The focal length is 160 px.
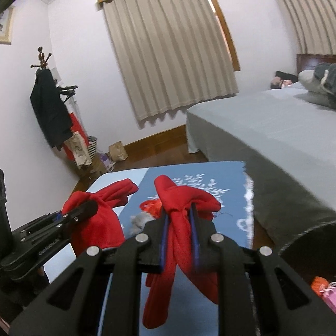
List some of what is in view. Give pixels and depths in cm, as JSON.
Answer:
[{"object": "wrapper", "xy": [150, 205], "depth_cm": 34.0}, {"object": "wad", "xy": [139, 221], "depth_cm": 31.1}]

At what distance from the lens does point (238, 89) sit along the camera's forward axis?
6.486 ft

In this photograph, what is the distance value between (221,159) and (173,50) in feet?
5.379

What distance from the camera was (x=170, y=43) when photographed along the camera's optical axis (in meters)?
1.621

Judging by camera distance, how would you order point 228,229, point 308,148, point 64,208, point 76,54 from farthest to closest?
1. point 76,54
2. point 308,148
3. point 228,229
4. point 64,208

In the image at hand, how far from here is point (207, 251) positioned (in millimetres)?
72

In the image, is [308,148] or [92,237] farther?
[308,148]

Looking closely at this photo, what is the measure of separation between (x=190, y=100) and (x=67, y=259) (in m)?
2.171

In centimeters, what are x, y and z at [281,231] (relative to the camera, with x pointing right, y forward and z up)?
(48.2, 50.7, -27.6)

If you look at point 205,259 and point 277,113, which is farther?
point 277,113

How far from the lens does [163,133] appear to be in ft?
7.292

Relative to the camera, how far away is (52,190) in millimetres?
1201

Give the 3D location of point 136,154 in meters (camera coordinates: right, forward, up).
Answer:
(-0.469, 2.288, 0.202)

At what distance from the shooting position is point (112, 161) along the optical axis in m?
2.225

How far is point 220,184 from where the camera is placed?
392mm

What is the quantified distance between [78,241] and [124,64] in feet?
7.051

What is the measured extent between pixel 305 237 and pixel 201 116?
4.119 ft

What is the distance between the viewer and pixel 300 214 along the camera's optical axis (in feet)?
1.213
